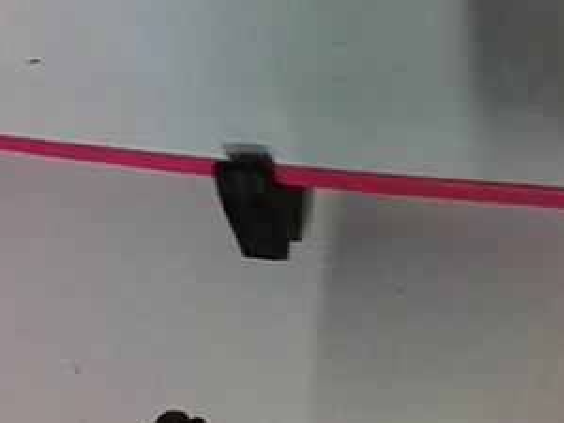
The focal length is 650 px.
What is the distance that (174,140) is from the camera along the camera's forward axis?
0.541 ft

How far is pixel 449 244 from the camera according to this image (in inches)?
6.86

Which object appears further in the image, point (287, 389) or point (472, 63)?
point (287, 389)

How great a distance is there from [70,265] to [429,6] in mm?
156

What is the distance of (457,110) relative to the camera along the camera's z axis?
128 mm

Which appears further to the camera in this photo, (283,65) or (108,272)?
(108,272)

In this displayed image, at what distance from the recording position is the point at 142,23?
0.453ft

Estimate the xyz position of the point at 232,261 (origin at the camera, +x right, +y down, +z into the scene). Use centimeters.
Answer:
(-1.5, 1.5, 19.7)

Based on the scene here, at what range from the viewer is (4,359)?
22.6cm

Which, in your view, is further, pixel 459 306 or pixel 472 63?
pixel 459 306

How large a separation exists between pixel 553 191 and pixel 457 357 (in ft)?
0.188

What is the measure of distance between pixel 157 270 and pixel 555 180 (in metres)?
0.125

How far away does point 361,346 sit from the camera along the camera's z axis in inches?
7.09

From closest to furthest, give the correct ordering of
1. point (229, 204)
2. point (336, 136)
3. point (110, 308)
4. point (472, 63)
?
point (472, 63) → point (336, 136) → point (229, 204) → point (110, 308)

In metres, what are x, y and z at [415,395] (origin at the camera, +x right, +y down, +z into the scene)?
(0.036, 0.052, 0.173)

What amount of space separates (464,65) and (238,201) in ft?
0.232

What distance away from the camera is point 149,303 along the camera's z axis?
0.674 feet

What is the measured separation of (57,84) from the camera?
164 millimetres

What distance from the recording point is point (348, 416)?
179mm

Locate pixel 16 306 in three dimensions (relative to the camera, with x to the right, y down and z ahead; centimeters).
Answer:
(-9.8, 3.7, 22.6)

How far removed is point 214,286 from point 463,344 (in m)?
0.076

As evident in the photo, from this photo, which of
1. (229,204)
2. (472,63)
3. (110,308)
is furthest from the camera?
(110,308)

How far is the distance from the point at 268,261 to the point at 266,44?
0.257 ft
